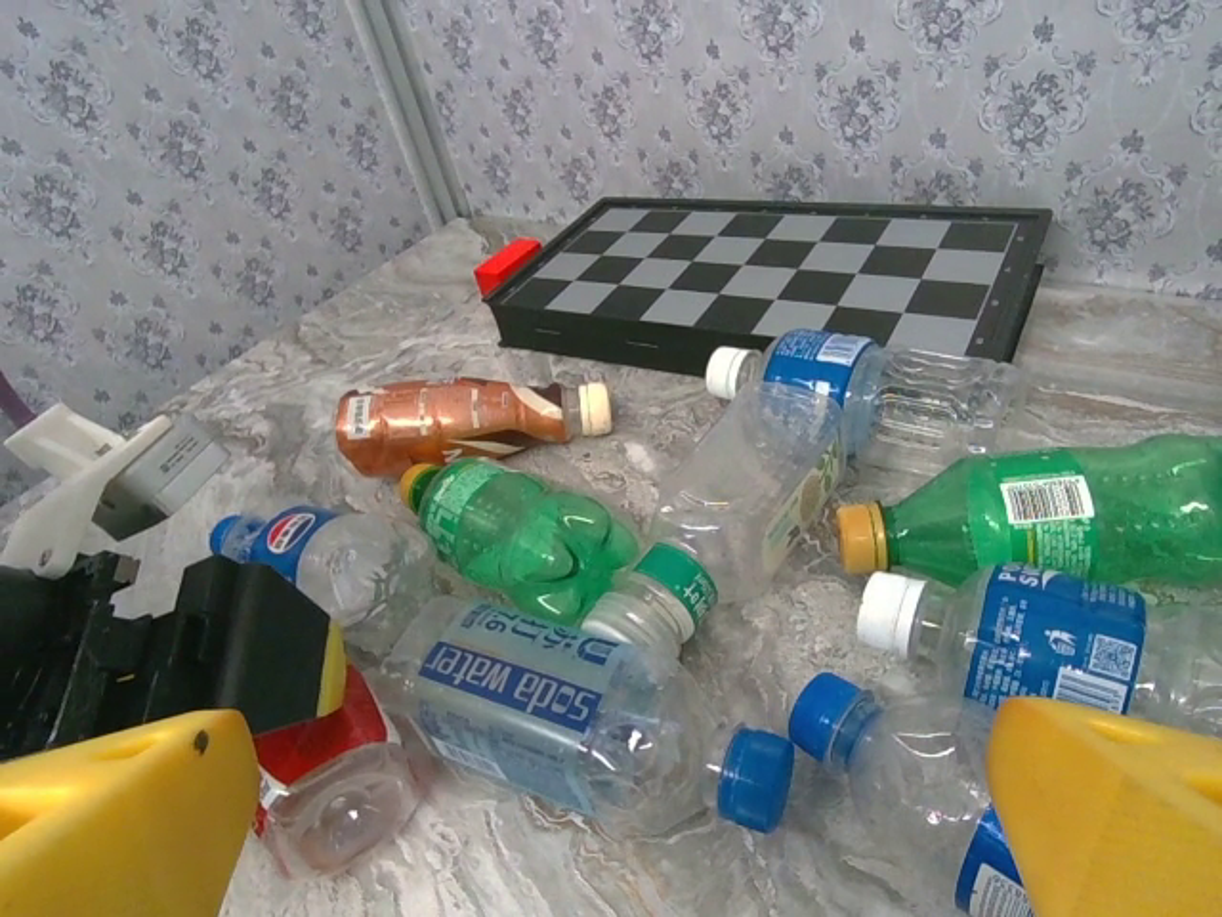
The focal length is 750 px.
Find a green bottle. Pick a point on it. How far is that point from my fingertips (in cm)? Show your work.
Where the fingertips would meet: at (622, 741), depth ~ 9.3 cm
Green bottle: at (527, 539), depth ~ 34.6 cm
Forward = object depth - fingertip depth = 34.6 - 9.3 = 25.3 cm
Right of the fingertips ~ -4.1 cm
Down from the fingertips ~ 0.2 cm
Distance = sqrt(forward**2 + right**2 + down**2) = sqrt(25.3**2 + (-4.1)**2 + 0.2**2) = 25.6 cm
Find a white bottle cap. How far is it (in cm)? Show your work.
Position in the image: (892, 597)
Edges: (879, 648), (897, 575)
Apparent size = sqrt((897 - 879)**2 + (648 - 575)**2) = 75 px
Real size ~ 2.8 cm
Depth = focal length * real size / apparent size = 750 * 2.8 / 75 = 28.0 cm
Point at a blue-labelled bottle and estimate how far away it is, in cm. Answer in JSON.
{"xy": [909, 755], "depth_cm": 23.4}
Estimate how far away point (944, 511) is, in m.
0.305
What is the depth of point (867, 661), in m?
0.315
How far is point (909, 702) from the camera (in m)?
0.253
